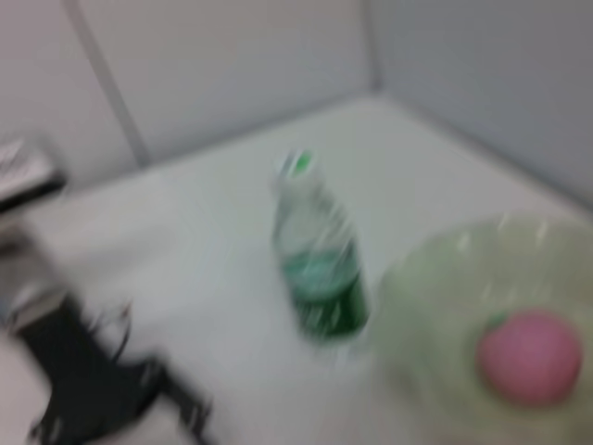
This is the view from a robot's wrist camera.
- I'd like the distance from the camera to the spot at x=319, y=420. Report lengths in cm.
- approx. 40.3 centimeters
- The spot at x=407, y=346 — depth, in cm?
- approx. 38.9 centimeters
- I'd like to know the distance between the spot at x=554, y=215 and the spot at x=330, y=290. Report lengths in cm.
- approx. 27.1 centimeters
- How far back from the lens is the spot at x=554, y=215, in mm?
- approx. 537 millimeters
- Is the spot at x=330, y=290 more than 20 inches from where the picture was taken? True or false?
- false
